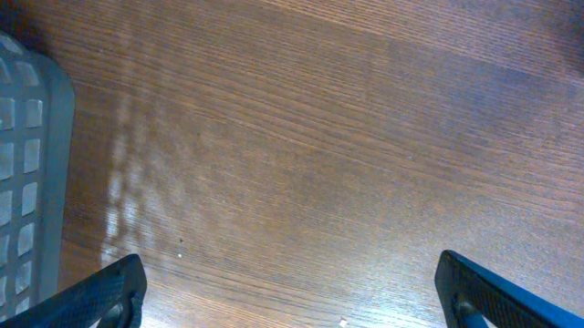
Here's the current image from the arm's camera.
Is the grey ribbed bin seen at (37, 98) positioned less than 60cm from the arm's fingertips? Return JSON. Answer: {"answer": true}
